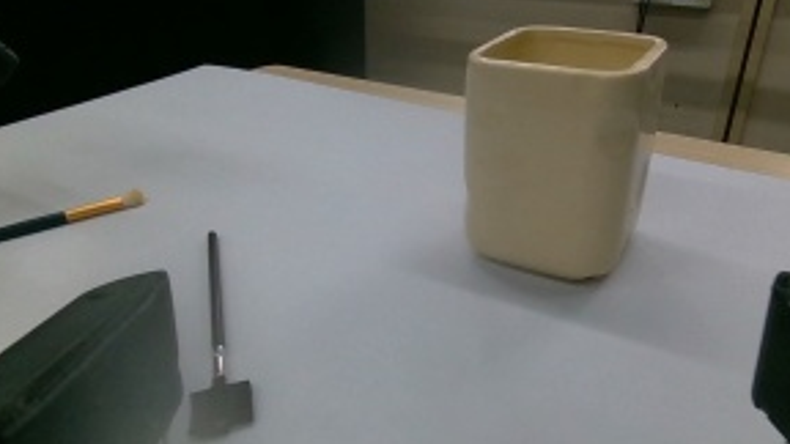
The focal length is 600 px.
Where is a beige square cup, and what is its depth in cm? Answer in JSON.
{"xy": [563, 91], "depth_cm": 25.3}
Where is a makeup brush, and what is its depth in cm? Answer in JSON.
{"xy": [127, 201], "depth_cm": 40.3}
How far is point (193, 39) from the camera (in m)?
1.13
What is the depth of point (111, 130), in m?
0.54
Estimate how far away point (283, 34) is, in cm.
131.1
